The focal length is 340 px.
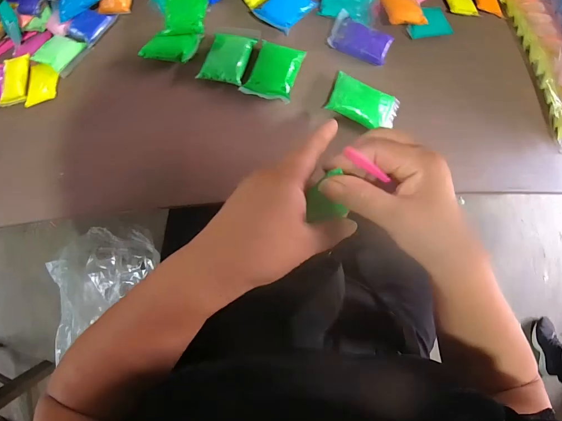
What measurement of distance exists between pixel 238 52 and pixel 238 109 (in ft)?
0.211

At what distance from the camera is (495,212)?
1037mm

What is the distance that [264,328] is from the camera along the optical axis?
0.921 feet

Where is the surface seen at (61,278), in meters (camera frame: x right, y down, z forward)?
(-0.437, 0.122, 0.568)

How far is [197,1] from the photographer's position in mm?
327

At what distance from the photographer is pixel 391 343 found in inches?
11.99

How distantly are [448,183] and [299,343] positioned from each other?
180mm

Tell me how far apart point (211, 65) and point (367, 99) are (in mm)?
169

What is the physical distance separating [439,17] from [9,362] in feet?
5.024

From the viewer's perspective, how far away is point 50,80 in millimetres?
332

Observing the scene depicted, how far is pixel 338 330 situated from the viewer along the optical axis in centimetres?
29.8

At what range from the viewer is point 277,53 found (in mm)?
346

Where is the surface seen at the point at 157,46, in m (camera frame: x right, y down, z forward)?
(-0.136, -0.181, 0.327)

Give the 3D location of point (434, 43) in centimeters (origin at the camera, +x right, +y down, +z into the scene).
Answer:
(19.2, -22.0, 37.1)

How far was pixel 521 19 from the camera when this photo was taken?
0.363m

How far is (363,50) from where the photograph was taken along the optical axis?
0.352 m

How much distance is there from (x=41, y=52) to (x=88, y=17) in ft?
0.241
